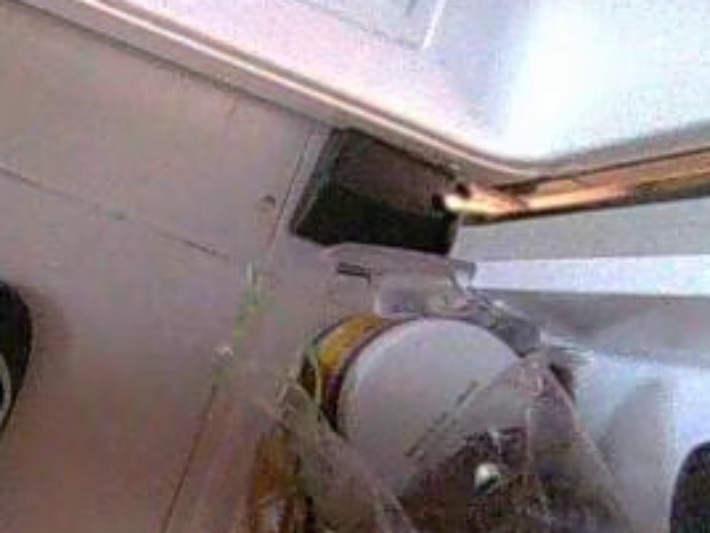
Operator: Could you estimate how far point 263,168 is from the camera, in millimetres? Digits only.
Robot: 527
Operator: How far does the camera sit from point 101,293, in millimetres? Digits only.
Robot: 590
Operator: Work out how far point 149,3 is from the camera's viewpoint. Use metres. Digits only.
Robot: 0.358
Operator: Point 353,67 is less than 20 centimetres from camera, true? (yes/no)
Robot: No
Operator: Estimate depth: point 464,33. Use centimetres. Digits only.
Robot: 38.1
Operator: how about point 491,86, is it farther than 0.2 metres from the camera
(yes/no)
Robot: Yes
